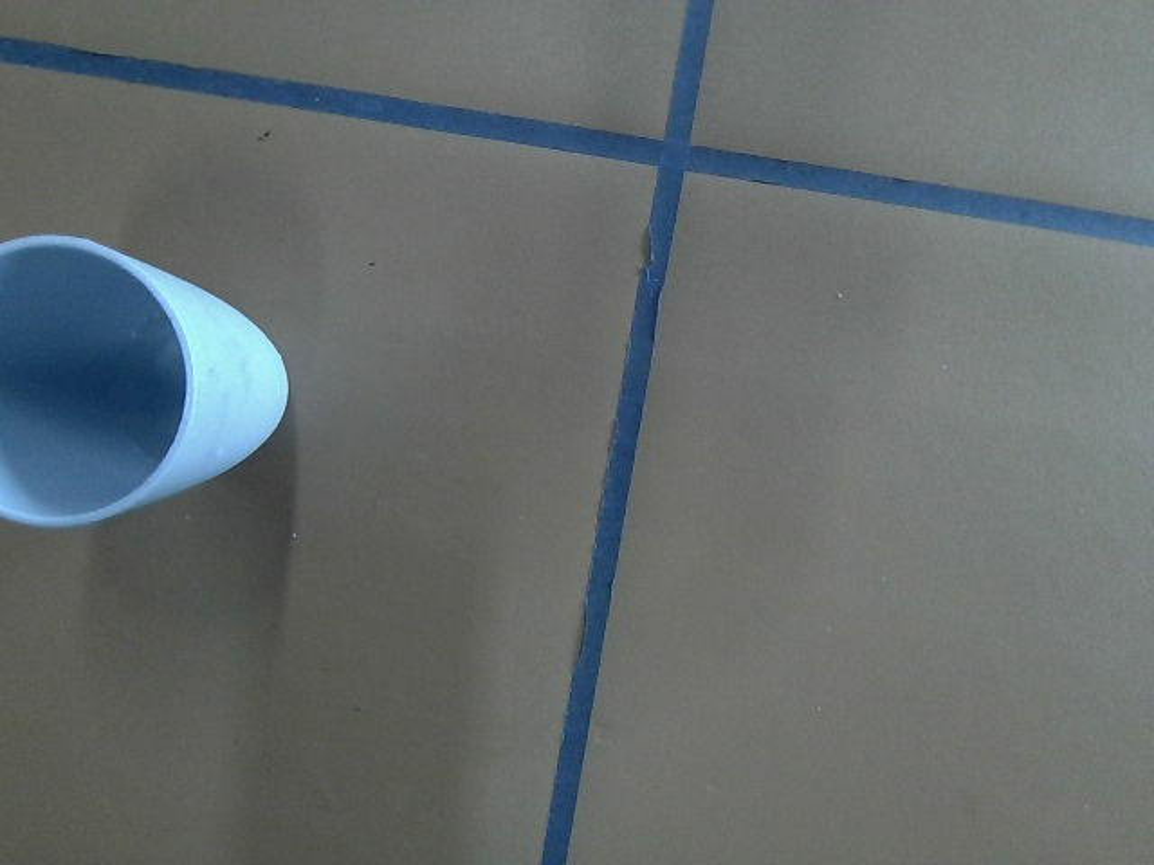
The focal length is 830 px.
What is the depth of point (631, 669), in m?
0.331
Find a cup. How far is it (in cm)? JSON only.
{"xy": [141, 386], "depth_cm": 32.0}
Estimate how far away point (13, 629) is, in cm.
33.4
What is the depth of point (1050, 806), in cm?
33.0
